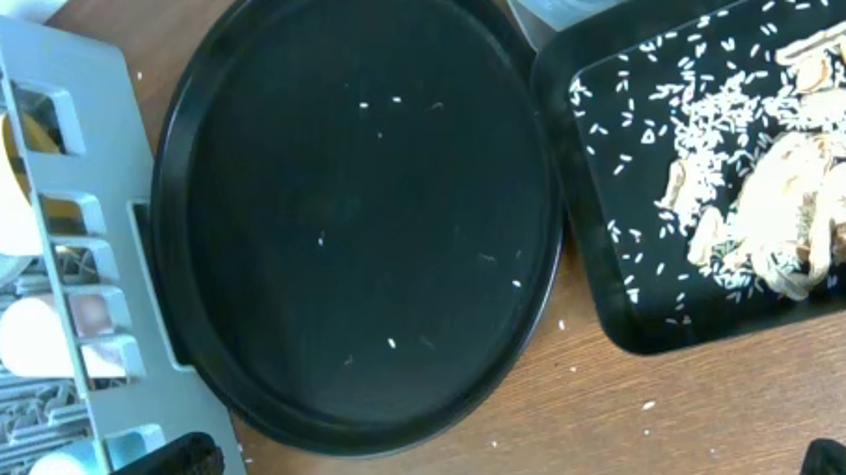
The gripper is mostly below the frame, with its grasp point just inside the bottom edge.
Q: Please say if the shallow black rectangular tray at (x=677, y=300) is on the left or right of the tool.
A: right
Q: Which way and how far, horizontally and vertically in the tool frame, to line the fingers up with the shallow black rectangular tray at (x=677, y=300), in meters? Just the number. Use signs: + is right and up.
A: [0.097, -0.103]
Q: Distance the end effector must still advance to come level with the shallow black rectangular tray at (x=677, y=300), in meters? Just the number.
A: 0.234
